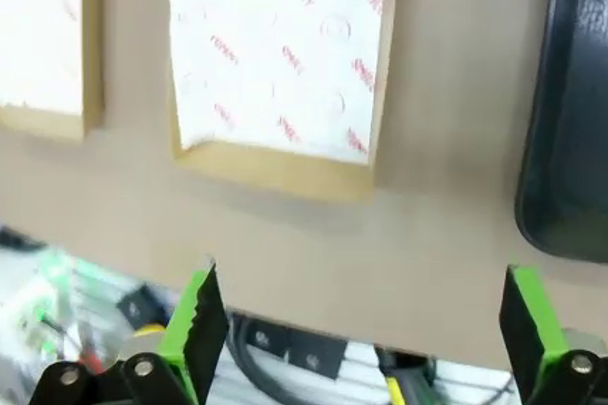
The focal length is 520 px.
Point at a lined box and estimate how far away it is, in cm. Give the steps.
Location: (281, 57)
Edges: (171, 51), (387, 73)
Size in the image = sqrt((387 - 171)^2 + (73 - 51)^2) = 217 px
Real size: about 12.7 cm
Distance from the camera = focal length * real size / size in the image = 520 * 12.7 / 217 = 30.4 cm
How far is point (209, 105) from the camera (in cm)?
31.6
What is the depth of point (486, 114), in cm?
27.6
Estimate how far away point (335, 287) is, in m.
0.33
